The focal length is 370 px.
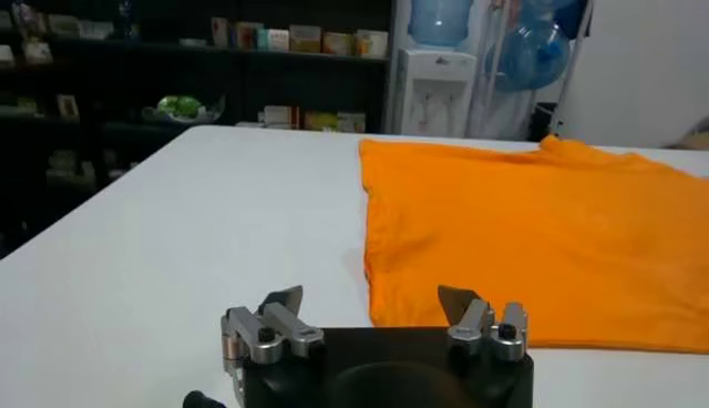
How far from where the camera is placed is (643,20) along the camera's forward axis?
1762mm

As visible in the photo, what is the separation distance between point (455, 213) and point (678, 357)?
0.725 ft

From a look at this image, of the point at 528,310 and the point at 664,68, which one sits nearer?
the point at 528,310

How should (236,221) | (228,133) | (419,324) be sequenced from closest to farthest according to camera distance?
1. (419,324)
2. (236,221)
3. (228,133)

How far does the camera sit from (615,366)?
237 mm

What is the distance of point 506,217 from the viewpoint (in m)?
0.412

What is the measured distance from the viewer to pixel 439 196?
452 mm

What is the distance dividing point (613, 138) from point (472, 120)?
821 mm

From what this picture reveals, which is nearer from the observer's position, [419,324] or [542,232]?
[419,324]

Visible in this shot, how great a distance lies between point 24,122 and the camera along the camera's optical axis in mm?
1751

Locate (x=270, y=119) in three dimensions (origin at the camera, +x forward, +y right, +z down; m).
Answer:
(1.825, -0.419, -0.452)

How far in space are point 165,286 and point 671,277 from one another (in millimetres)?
434

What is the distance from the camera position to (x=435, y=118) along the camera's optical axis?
1629mm

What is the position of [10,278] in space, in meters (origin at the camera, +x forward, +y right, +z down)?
(0.284, -0.269, 0.054)

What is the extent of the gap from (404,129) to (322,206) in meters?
1.295

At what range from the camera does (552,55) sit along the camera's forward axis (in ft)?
4.654

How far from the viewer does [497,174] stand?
1.741 ft

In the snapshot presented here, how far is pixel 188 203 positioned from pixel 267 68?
5.249 feet

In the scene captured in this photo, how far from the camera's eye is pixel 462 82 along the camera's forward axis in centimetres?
154.8

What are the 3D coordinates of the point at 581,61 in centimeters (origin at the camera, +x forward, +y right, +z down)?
(184.3, 115.2, -75.4)

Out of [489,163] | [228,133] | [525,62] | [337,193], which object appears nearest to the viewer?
[337,193]

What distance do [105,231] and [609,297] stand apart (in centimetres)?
45.5

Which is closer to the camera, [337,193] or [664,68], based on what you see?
[337,193]
